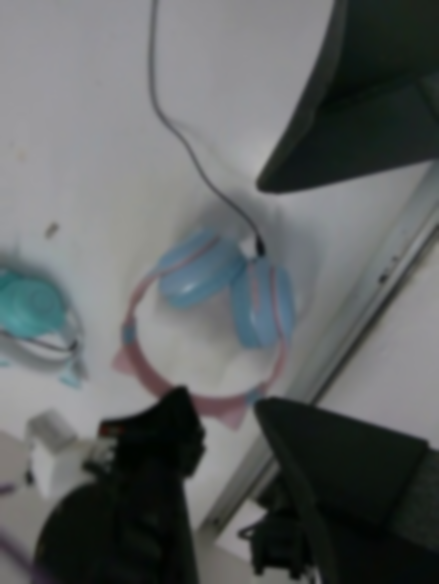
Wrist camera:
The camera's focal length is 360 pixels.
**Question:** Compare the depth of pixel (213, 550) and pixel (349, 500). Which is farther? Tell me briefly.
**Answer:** The farther one is pixel (213, 550).

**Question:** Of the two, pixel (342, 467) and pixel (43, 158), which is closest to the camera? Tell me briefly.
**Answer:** Pixel (342, 467), I think.

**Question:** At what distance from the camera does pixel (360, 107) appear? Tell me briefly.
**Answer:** 0.077m from the camera.

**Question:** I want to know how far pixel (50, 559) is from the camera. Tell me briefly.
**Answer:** I'd say 0.203m.

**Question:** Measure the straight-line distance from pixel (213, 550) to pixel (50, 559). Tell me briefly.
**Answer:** About 0.643m, straight-line.

